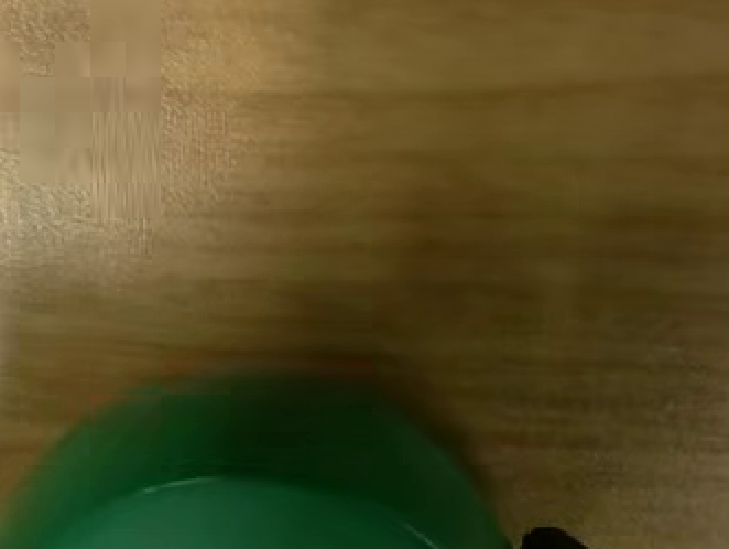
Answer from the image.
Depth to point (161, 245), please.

about 8.5 centimetres

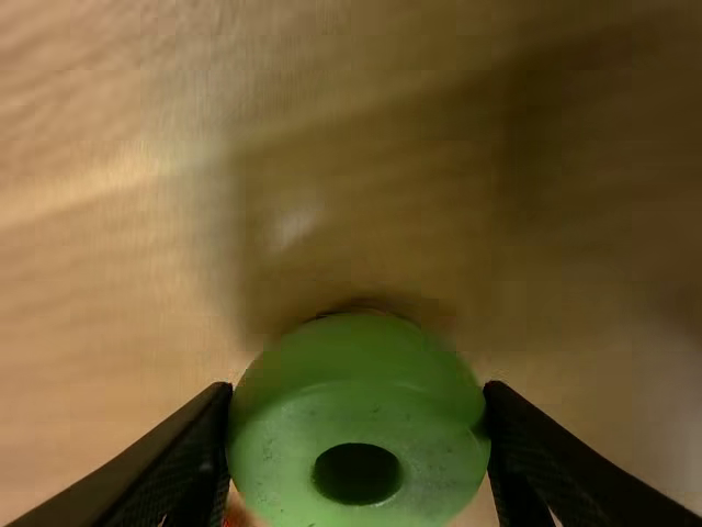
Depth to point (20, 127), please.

about 7.4 centimetres

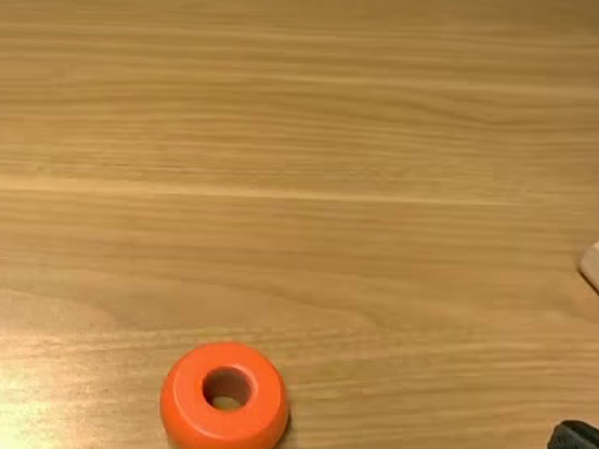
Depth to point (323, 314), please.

about 26.3 centimetres

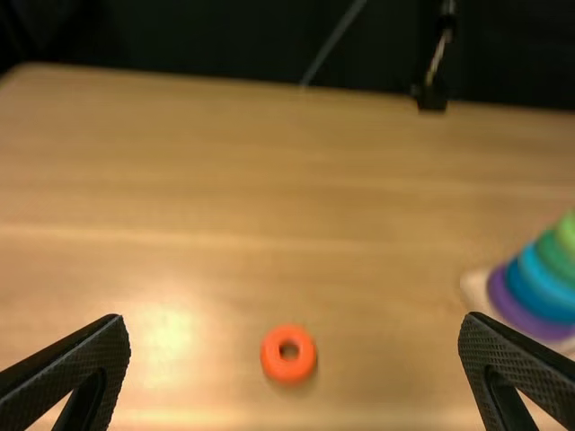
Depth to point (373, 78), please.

about 65.5 centimetres

